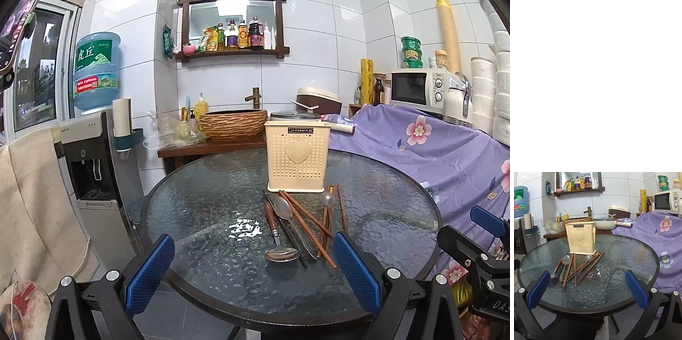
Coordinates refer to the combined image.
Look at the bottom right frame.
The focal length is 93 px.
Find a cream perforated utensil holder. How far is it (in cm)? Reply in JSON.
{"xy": [582, 238], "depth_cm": 43.6}
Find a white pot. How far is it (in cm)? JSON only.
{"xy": [606, 223], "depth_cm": 94.0}
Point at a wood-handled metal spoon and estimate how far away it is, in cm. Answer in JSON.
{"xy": [555, 269], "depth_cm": 33.4}
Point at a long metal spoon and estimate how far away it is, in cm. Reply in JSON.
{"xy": [565, 262], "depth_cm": 38.3}
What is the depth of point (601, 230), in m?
1.01
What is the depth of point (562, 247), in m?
0.58
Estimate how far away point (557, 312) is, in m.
0.17
